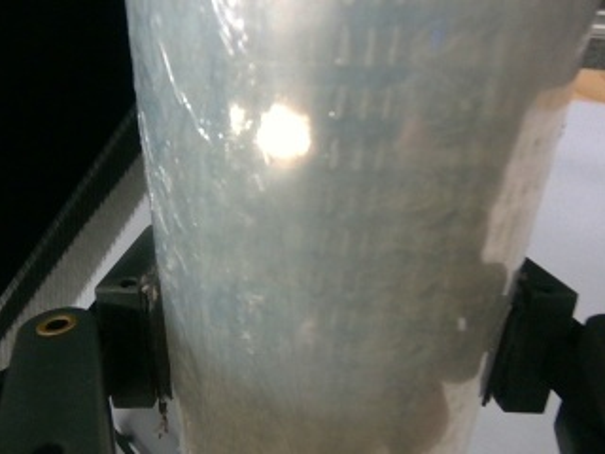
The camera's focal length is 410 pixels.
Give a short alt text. Shiny, translucent cylinder between dark gripper jaws
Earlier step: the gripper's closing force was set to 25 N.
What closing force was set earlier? The closing force was set to 25 N.
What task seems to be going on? The gripper seems to be grasping or moving something held between its jaws.
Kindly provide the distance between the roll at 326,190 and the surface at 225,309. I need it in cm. 2.4 centimetres
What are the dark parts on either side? The gripper's jaws
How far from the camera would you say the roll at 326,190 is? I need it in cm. 5.0 centimetres
